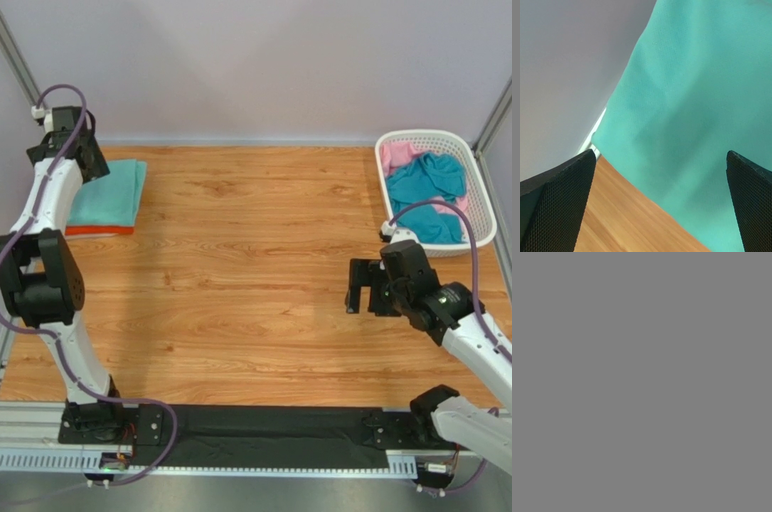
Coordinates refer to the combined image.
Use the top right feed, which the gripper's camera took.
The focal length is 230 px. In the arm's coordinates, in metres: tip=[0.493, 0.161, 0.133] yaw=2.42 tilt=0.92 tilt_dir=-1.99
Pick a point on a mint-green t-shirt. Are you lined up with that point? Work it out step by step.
Mint-green t-shirt: at (750, 105)
Spot straight below the gripper: (691, 146)
Offset right in the image ≈ 0.055 m
Offset up in the image ≈ 0.040 m
Image right, in the arm's axes = (cos(yaw), sin(yaw)) = (cos(2.42), sin(2.42)) = (-0.751, 0.661)
Image up, in the arm's axes = (-sin(yaw), cos(yaw)) = (-0.661, -0.751)
Move = offset right * image right + offset up * image up = 0.055 * (-0.751, 0.661) + 0.040 * (-0.661, -0.751) = (-0.068, 0.006) m
Goal = tip + move = (0.493, 0.161) + (-0.068, 0.006) = (0.425, 0.167) m
Distance to move = sqrt((-0.068)^2 + 0.006^2) = 0.068 m
Lined up (within 0.02 m)? 0.068 >= 0.02, so no
